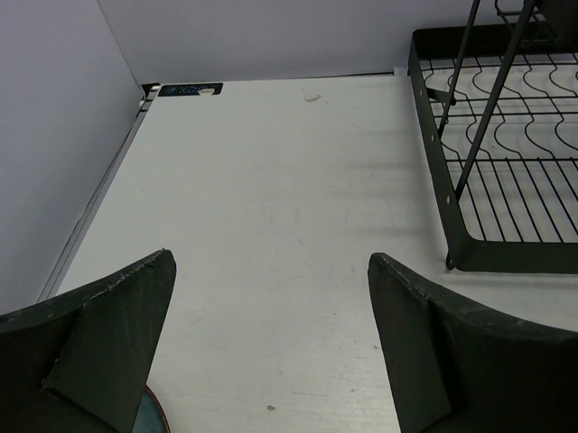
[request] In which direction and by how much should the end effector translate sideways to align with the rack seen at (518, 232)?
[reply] Around 25.3 cm right.
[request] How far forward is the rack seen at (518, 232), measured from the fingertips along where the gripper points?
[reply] Approximately 14.4 cm.
